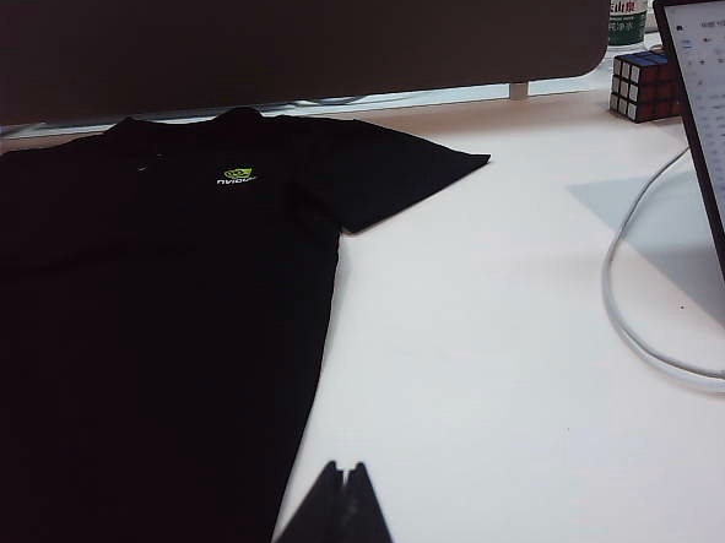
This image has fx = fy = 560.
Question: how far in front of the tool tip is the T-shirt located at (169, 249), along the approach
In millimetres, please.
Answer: 311

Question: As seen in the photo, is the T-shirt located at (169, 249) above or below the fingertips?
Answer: above

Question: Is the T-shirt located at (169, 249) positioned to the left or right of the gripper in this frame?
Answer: left

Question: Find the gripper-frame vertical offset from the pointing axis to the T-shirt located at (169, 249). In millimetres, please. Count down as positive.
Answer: 132

